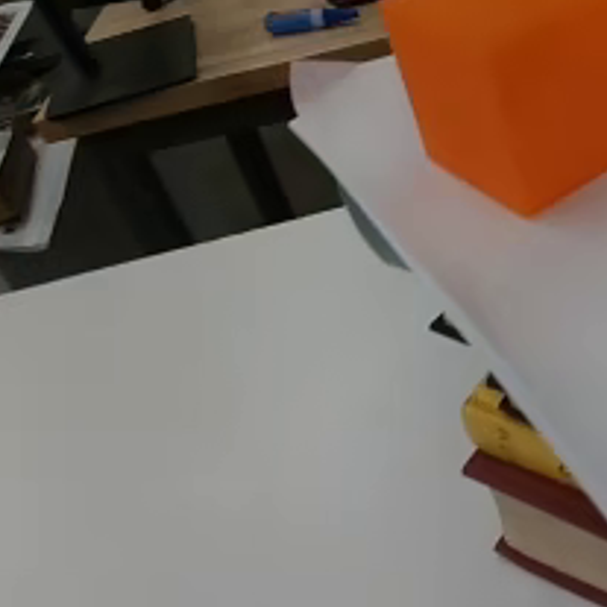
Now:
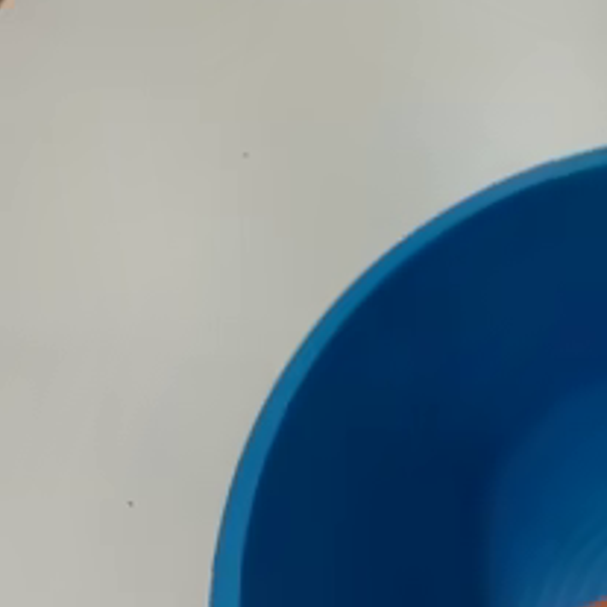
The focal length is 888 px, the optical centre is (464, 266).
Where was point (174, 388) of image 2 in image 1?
out of view
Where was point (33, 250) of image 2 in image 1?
out of view
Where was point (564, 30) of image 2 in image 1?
out of view
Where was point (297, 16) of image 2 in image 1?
out of view
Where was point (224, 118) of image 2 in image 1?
out of view
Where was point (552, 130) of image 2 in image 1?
out of view
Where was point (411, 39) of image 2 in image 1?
out of view
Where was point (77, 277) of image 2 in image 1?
out of view
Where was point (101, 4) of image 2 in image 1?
out of view
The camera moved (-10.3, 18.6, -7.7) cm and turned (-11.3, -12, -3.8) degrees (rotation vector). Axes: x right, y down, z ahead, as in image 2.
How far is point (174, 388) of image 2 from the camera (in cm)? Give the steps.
Same point in image 1: out of view, so can't triangulate
Depth ~ 35.5 cm
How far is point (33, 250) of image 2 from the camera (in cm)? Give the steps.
Same point in image 1: out of view, so can't triangulate
Depth ~ 44.8 cm
